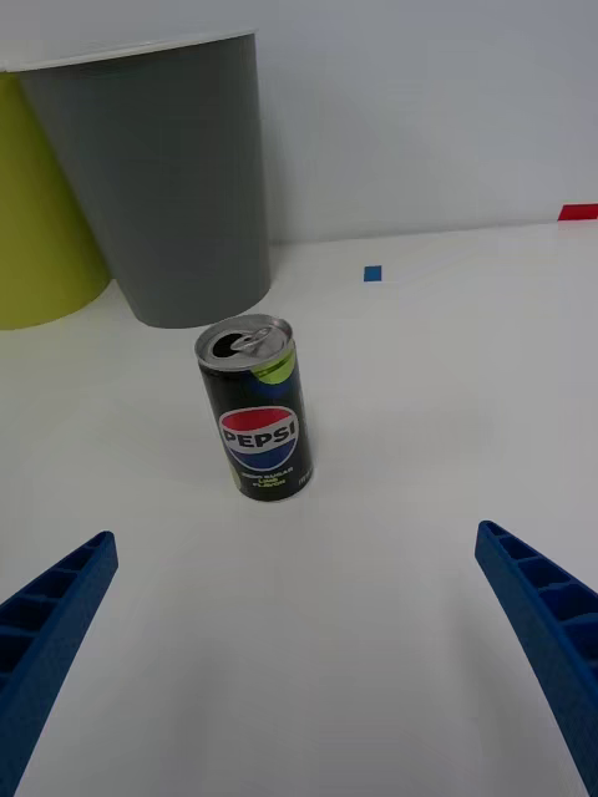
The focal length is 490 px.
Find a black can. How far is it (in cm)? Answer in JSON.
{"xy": [258, 407], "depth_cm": 25.1}
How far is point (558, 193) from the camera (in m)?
0.558
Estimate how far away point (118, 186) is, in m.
0.389
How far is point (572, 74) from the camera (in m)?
0.485
